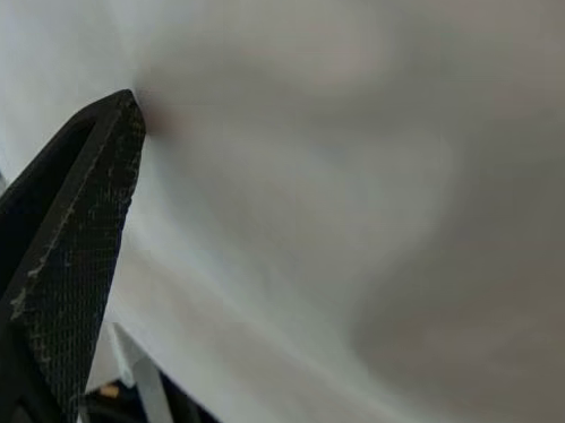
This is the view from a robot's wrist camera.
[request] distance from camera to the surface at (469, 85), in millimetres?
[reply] I'd say 115 millimetres.
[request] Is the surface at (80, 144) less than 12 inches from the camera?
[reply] yep
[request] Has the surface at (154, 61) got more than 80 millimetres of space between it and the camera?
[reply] yep
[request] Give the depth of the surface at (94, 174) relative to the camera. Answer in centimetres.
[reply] Its depth is about 11.3 centimetres.
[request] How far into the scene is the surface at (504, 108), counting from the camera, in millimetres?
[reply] Somewhere near 114 millimetres.
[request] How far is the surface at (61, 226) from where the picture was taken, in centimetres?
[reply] Around 9.9 centimetres.
